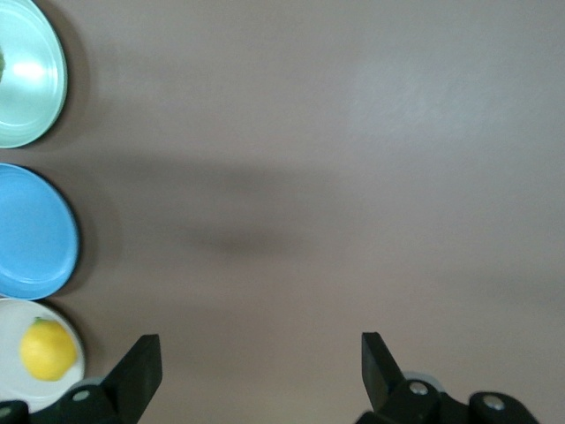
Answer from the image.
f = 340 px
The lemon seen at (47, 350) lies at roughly 47 cm from the camera.
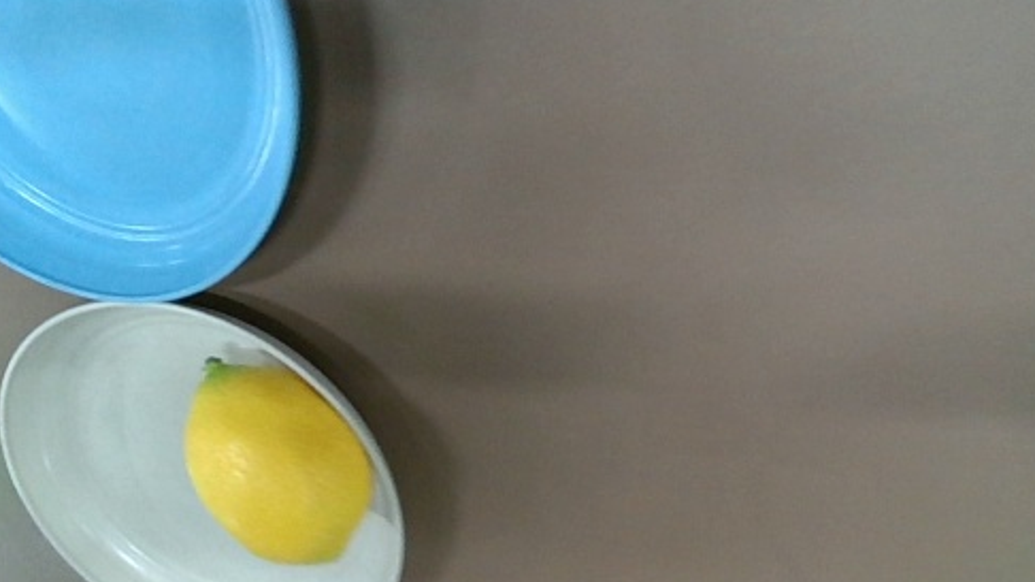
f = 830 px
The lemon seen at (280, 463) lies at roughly 31 cm from the camera.
